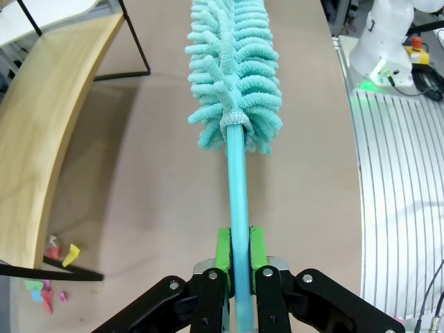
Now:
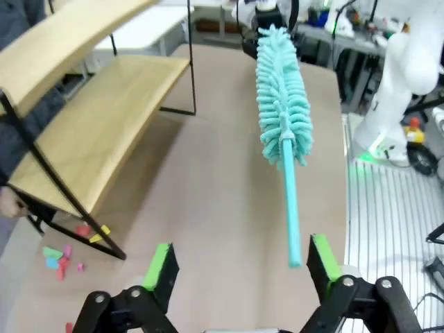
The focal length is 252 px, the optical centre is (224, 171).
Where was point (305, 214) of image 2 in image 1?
[308, 180]
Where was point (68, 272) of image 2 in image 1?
[54, 304]
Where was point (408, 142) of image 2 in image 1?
[413, 64]
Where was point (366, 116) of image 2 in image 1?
[362, 38]
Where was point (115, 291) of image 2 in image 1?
[104, 316]
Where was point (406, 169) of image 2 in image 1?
[415, 97]
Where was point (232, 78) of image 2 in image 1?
[190, 18]
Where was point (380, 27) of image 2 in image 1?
out of view
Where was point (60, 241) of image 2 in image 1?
hidden
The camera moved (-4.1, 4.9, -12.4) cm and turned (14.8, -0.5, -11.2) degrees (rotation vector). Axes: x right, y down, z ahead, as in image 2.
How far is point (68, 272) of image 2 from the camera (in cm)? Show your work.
Same point in image 1: (54, 304)
Lens distortion: too large to triangulate
Estimated depth: about 38.6 cm
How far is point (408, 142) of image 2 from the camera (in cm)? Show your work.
Same point in image 1: (413, 64)
Lens distortion: too large to triangulate
Estimated depth: about 77.3 cm
